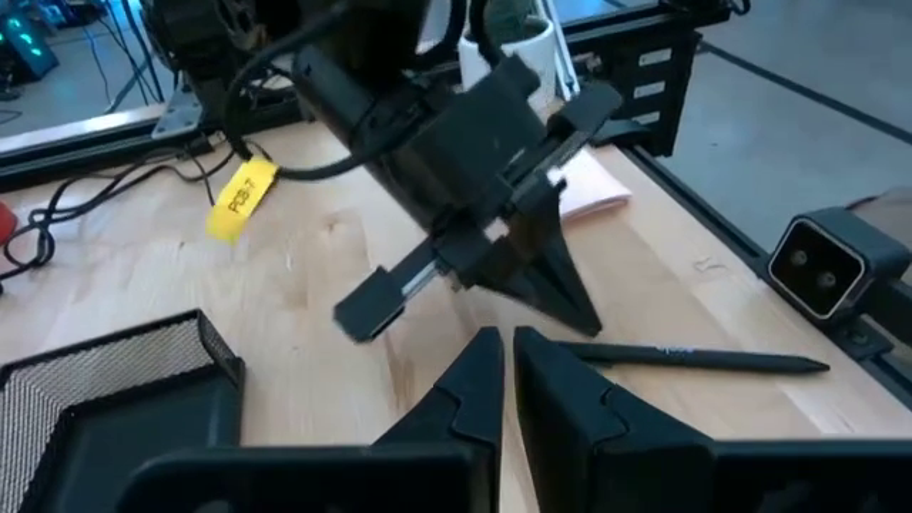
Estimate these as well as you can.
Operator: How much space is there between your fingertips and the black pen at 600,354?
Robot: 16.5 centimetres
